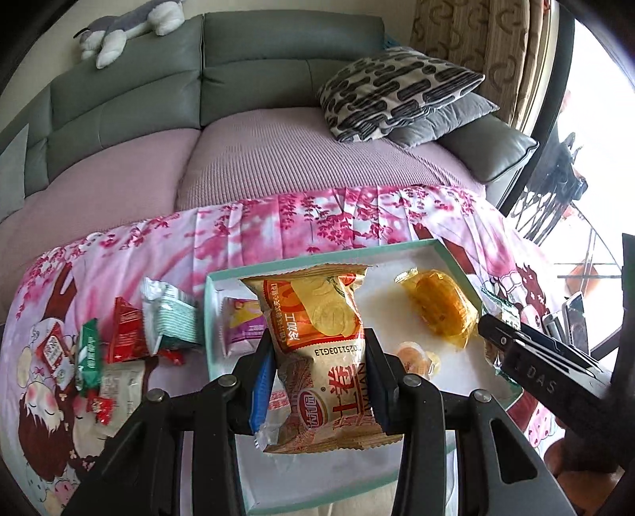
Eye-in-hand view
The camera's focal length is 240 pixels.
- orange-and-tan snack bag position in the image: (321, 337)
